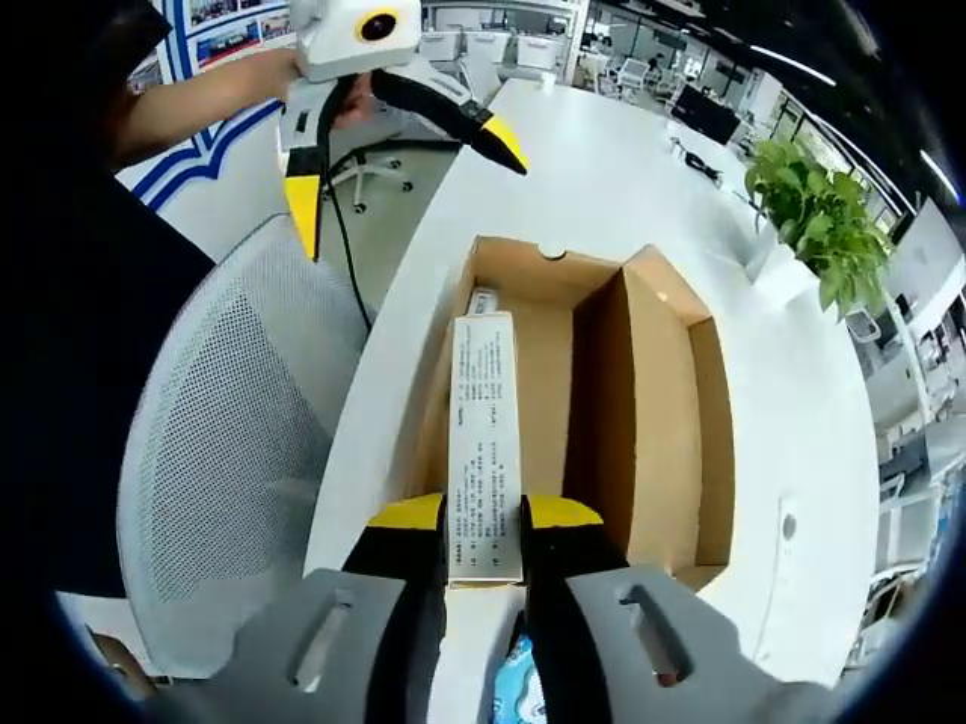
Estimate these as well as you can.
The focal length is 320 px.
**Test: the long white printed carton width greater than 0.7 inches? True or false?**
true

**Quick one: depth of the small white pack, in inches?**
13.1 inches

